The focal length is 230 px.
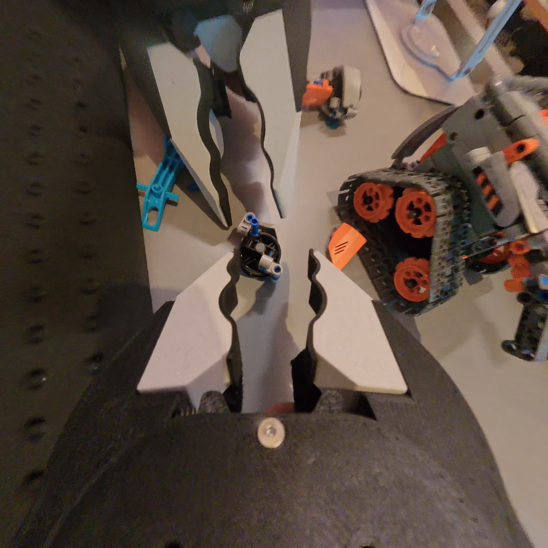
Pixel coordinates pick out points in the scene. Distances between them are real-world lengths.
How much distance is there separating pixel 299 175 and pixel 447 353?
0.212 meters

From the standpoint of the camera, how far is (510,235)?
12.8cm

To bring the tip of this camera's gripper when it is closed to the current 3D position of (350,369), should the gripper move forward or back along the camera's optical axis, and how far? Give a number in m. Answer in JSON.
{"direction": "back", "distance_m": 0.086}

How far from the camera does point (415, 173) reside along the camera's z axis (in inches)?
6.72

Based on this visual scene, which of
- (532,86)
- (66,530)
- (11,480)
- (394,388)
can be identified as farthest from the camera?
(532,86)

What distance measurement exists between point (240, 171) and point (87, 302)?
153 mm

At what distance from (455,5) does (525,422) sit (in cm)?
76.2

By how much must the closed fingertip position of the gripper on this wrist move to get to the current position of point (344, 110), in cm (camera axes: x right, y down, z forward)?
(7.4, -15.9, 9.1)

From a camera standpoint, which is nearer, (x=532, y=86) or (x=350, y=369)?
(x=350, y=369)

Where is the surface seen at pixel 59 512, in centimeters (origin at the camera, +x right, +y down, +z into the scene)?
(-3.9, 4.3, 4.2)

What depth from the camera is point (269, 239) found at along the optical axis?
16.3 cm

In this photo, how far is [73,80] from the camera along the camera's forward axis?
0.540 ft

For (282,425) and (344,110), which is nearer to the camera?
(282,425)

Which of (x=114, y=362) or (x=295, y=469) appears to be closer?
(x=295, y=469)

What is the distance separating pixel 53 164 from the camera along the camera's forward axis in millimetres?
143

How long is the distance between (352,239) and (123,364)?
181 mm

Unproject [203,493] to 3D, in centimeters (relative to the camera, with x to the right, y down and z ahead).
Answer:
(-1.3, 3.9, 4.1)

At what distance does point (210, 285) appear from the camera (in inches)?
3.91

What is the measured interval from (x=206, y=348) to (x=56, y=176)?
6.15 inches

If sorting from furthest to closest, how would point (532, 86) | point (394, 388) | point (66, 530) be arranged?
1. point (532, 86)
2. point (394, 388)
3. point (66, 530)

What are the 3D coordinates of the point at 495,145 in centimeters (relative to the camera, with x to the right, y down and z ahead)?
(13.0, -7.5, 13.5)

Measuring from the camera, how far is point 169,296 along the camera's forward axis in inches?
6.20

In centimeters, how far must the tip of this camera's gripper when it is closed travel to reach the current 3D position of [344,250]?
7.5

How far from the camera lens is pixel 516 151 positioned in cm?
12.3

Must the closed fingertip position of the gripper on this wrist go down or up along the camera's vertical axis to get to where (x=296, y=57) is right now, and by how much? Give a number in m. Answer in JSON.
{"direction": "up", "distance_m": 0.095}

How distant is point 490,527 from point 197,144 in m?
0.179

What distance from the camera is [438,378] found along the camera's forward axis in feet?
0.212
